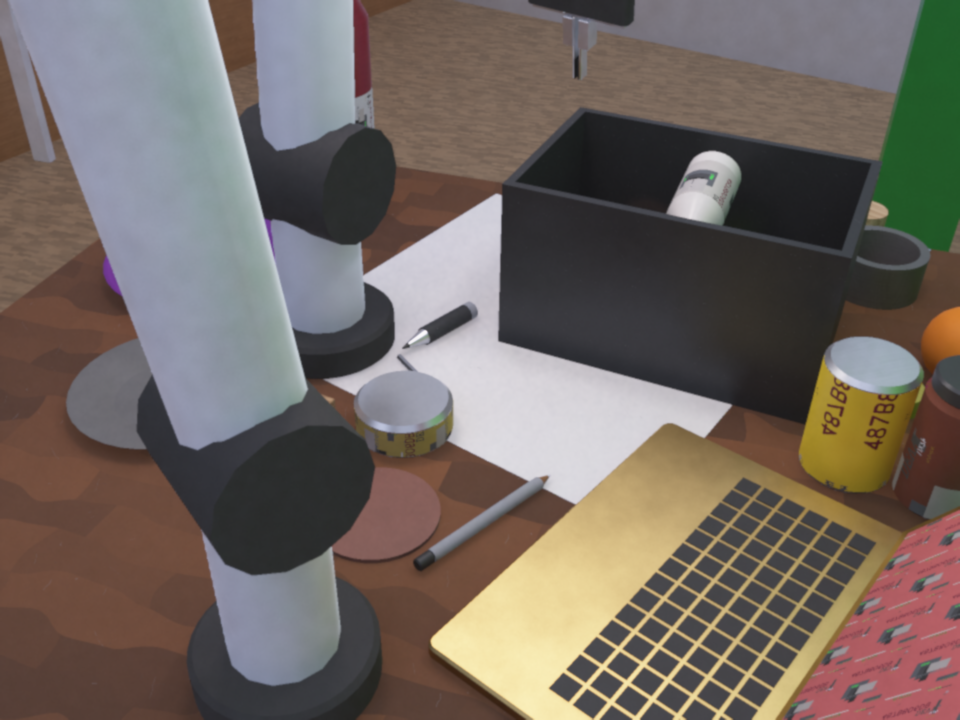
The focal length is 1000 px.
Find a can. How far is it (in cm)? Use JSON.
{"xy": [859, 414], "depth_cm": 76.3}
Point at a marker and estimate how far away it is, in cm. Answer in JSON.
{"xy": [443, 325], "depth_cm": 97.6}
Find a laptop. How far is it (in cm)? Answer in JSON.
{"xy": [716, 603], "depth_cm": 70.1}
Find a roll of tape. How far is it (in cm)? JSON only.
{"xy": [888, 279], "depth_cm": 101.6}
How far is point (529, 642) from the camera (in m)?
0.672
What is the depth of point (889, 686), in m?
0.548
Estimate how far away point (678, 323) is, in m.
0.882
